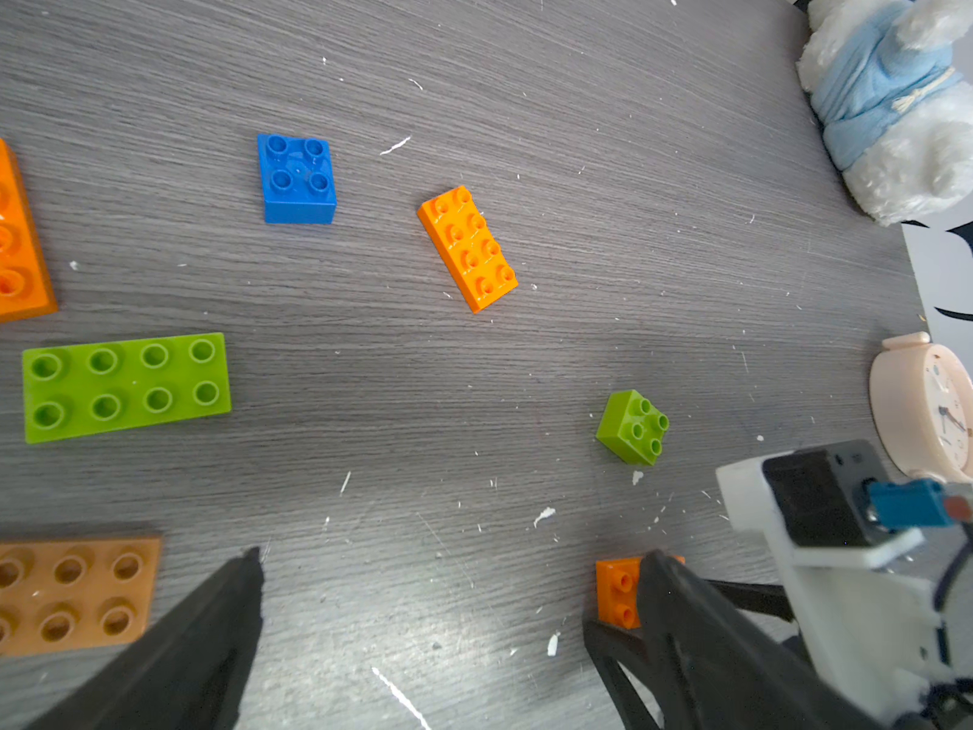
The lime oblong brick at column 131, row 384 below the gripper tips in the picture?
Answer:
no
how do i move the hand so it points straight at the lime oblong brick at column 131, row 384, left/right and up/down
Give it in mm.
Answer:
left: 118 millimeters / up: 8 millimeters
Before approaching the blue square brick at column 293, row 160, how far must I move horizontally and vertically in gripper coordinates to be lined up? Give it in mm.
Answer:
left: 69 millimeters / up: 77 millimeters
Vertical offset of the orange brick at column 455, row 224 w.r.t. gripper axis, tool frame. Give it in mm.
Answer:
up: 45 millimeters
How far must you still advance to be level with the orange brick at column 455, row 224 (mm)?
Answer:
172 millimeters
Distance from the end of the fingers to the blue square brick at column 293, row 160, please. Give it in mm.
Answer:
176 millimeters
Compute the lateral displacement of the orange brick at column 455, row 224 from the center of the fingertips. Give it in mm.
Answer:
right: 7 millimeters
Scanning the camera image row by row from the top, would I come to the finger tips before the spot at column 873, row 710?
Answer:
yes
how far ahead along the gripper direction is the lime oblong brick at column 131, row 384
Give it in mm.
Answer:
70 millimeters
